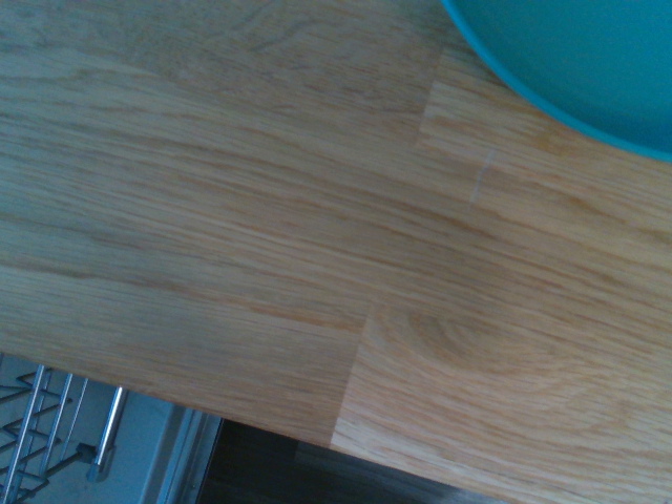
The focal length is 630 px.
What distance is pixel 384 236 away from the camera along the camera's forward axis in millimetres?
241

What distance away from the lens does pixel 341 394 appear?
0.796 ft

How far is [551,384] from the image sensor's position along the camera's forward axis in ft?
0.81

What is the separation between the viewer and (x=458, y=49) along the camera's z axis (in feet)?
0.79

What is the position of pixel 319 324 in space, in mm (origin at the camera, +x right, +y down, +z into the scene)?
(-6, 27, 242)

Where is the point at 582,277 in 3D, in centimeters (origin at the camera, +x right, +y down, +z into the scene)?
(9.4, 0.9, 24.4)

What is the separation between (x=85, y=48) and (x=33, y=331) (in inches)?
4.18

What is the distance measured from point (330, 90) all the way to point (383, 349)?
0.327ft

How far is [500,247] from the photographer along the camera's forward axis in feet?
0.80

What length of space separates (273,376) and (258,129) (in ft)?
0.31

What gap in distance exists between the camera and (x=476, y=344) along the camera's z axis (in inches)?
9.65

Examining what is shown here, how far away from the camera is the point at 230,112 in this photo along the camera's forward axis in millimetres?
237

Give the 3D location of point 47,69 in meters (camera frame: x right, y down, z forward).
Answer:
(-0.105, -0.067, 0.235)

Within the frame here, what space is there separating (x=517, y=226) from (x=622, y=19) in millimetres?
81

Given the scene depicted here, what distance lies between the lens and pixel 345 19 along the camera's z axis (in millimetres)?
239

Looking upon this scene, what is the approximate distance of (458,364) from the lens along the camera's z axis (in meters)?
0.24

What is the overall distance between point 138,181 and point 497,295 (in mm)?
142

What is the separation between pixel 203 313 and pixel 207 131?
6.8 cm
